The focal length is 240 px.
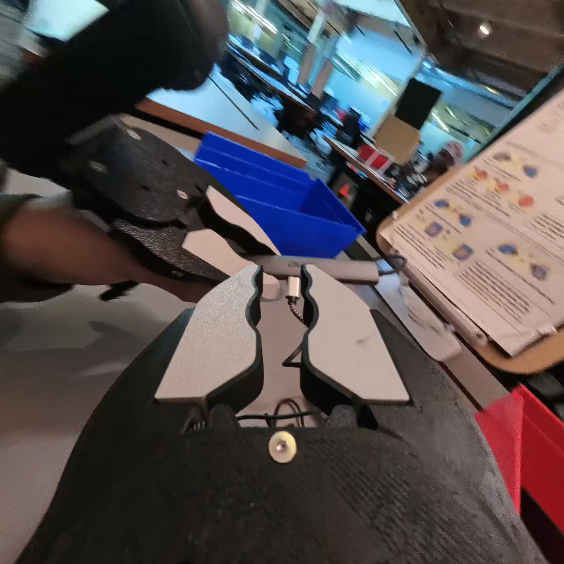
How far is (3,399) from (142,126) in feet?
1.96

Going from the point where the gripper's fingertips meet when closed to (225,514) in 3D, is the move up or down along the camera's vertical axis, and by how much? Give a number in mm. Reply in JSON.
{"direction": "down", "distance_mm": 48}

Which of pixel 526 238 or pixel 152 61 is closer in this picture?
pixel 152 61

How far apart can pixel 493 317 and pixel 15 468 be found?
552mm

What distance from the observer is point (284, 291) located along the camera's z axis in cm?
38.5

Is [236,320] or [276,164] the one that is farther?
[276,164]

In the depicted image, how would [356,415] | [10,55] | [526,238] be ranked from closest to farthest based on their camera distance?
1. [356,415]
2. [526,238]
3. [10,55]

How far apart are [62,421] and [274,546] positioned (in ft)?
0.69

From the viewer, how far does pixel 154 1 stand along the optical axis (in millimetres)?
71

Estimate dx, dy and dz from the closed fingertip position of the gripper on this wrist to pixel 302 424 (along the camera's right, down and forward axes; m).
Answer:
(0.021, 0.157, 0.102)

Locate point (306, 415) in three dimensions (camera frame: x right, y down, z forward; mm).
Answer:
(27, 145, 258)

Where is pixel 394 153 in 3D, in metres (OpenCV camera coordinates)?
(0.867, -0.987, 1.822)

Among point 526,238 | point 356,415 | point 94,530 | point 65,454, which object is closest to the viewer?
point 94,530

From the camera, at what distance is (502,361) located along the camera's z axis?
36.2 centimetres

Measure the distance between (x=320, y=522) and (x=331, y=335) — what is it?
4.8cm

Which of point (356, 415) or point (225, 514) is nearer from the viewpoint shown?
point (225, 514)

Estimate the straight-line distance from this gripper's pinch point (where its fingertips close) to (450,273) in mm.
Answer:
400

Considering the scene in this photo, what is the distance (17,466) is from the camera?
0.14m

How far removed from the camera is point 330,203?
542 mm

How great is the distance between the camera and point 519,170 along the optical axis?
41.4 cm

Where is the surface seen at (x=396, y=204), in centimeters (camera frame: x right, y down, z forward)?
(87.1, -58.7, 180.2)

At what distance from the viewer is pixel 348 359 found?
0.242 ft

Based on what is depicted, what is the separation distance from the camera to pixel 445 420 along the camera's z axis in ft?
0.19

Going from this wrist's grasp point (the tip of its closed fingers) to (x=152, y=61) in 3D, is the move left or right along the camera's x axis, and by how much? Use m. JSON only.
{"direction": "left", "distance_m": 0.044}

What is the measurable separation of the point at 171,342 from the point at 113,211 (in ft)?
0.27

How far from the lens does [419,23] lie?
488.7cm

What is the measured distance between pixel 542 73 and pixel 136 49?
7.75 metres
